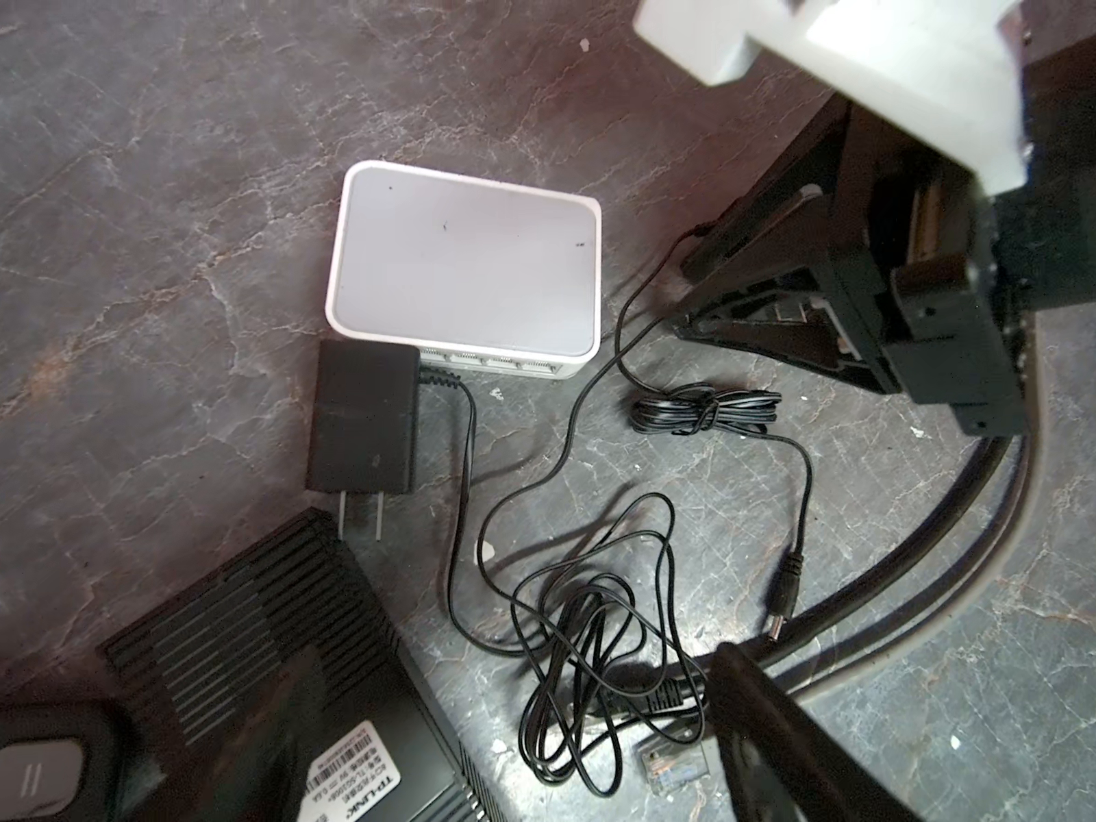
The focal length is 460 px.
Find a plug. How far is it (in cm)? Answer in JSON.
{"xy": [366, 389], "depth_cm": 15.9}
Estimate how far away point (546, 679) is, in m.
0.161
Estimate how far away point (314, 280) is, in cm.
19.1
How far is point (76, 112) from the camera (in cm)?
18.8
